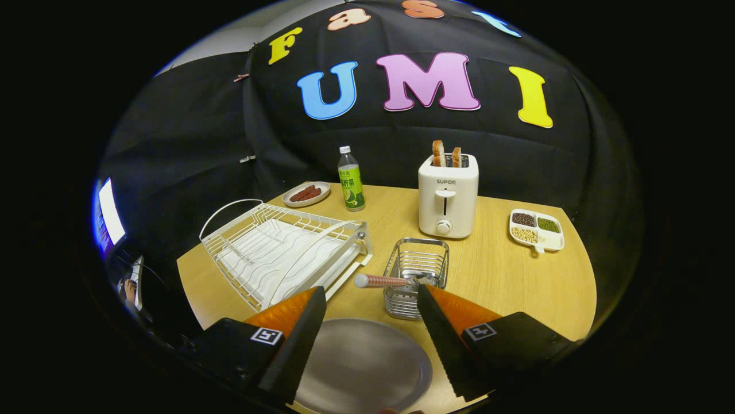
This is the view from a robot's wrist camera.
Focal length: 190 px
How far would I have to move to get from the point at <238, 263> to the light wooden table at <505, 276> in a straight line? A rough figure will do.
23 in
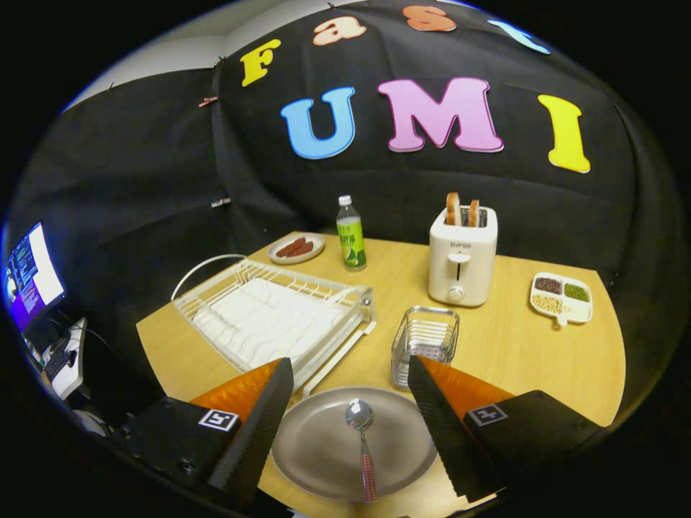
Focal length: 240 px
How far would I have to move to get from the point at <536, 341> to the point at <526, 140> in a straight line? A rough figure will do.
24 in
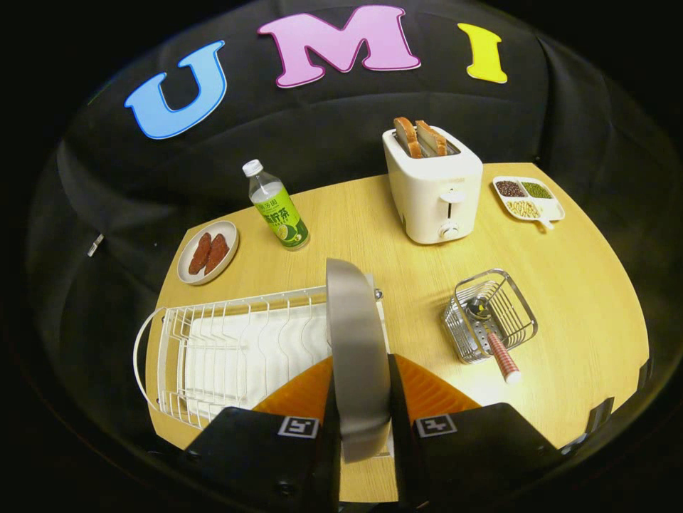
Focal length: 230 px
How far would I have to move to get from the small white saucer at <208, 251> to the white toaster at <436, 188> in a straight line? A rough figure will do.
19 in
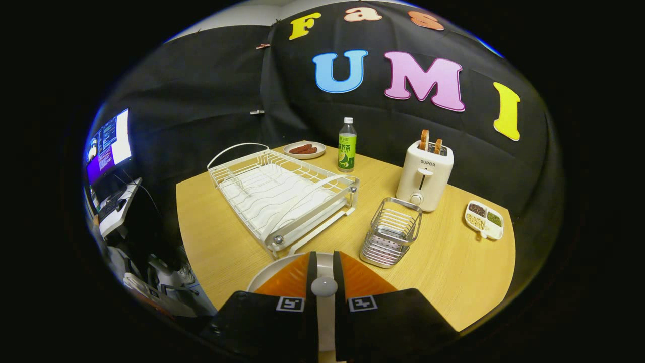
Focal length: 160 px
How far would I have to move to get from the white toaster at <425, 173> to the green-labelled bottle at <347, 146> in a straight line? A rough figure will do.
11 in
